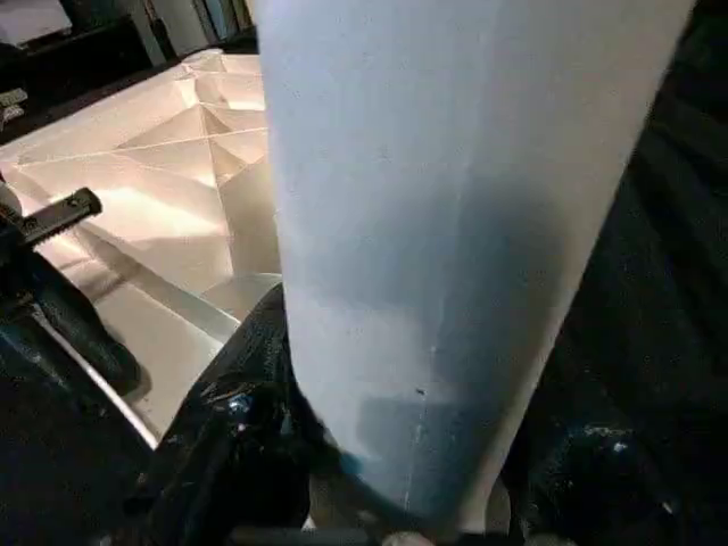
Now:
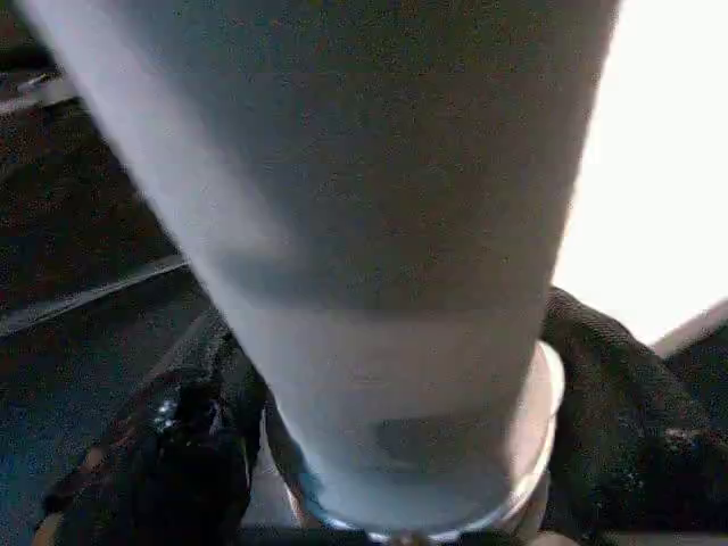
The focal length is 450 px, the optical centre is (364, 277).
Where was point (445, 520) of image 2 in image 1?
out of view
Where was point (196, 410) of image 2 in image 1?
on the gripper
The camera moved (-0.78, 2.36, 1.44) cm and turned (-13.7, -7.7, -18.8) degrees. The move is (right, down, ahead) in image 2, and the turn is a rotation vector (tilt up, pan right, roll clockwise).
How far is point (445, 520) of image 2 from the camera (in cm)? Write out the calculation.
Same point in image 1: out of view, so can't triangulate
Depth ~ 7.8 cm
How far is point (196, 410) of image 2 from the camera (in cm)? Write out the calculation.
Same point in image 1: it moves with the camera, so can't triangulate
Depth ~ 7.0 cm
